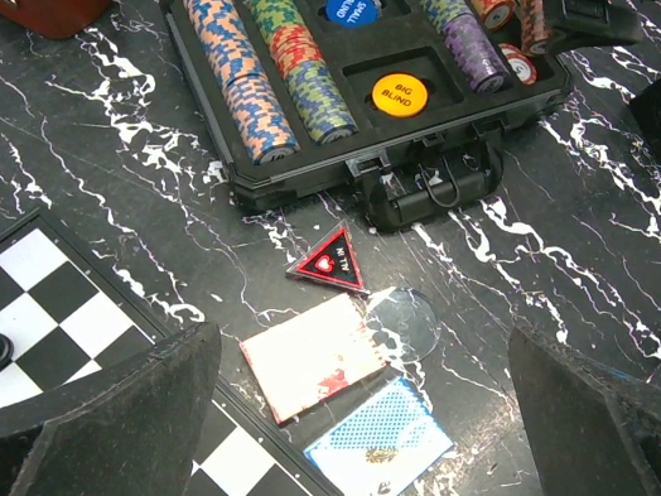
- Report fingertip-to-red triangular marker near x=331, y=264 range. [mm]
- 265 millimetres
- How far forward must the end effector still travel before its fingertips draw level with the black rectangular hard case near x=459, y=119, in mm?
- 295 millimetres
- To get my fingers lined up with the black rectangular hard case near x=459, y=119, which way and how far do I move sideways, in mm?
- Right 78 millimetres
